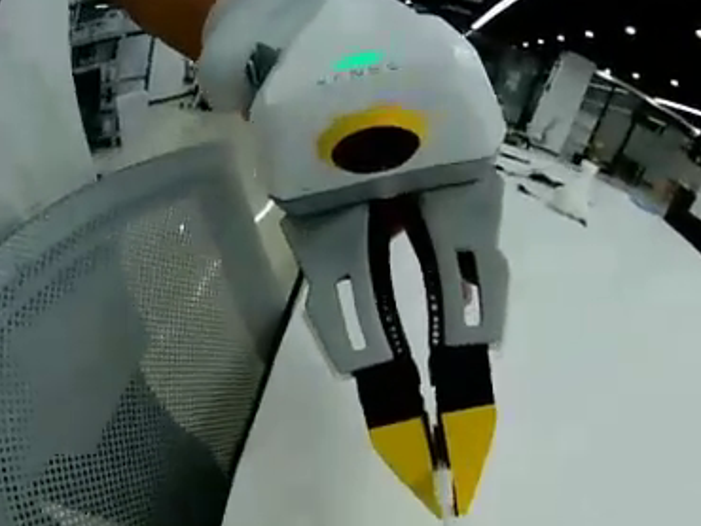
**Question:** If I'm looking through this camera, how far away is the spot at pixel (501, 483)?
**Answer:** 8.8 inches

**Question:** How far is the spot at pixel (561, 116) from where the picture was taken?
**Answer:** 199.7 inches

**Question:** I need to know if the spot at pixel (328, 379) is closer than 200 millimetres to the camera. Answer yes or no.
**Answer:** no

